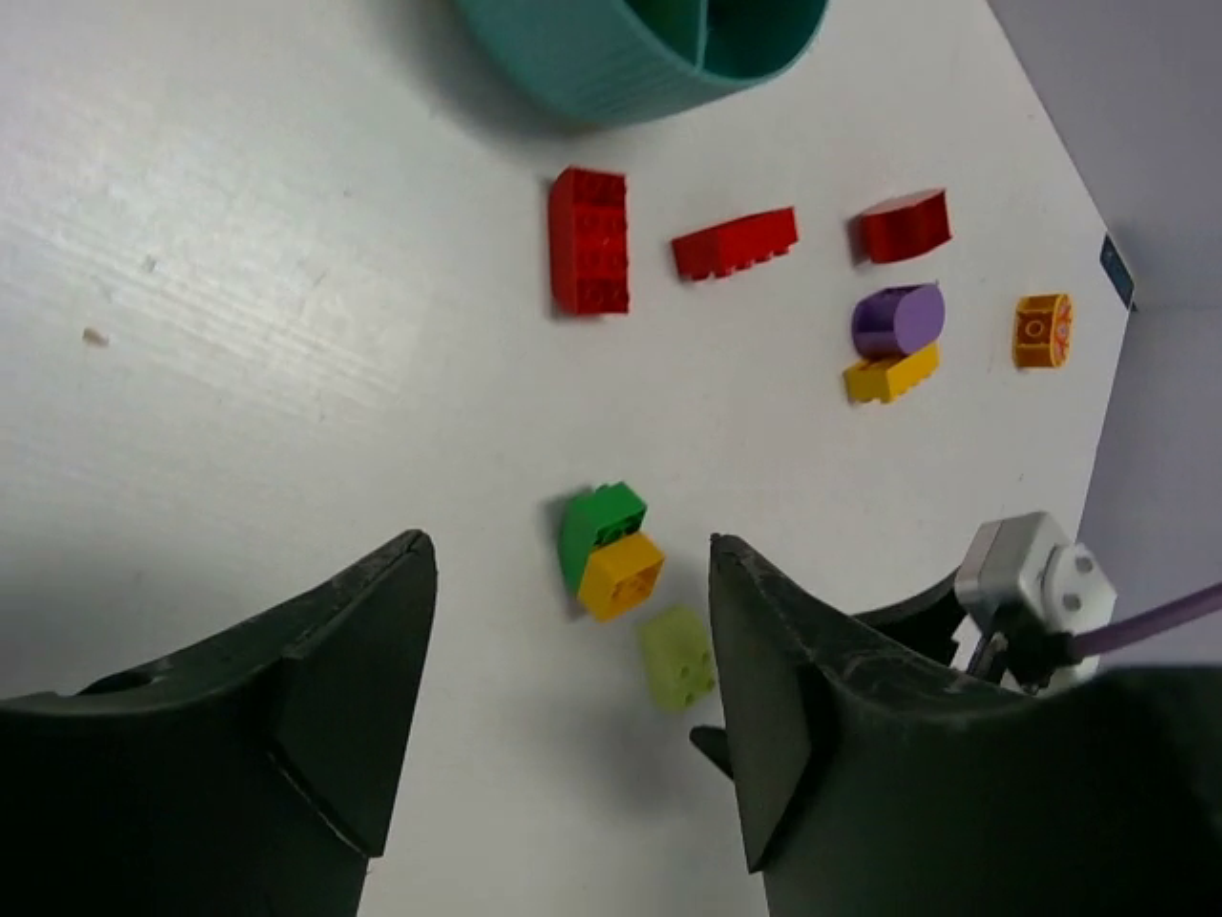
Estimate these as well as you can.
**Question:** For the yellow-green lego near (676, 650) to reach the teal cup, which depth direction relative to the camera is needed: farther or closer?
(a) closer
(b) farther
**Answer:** a

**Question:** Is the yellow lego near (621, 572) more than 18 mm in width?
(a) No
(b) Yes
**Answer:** b

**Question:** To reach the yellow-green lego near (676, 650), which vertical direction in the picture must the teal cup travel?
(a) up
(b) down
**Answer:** b

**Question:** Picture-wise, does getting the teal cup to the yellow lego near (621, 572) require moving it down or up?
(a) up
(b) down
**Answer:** b

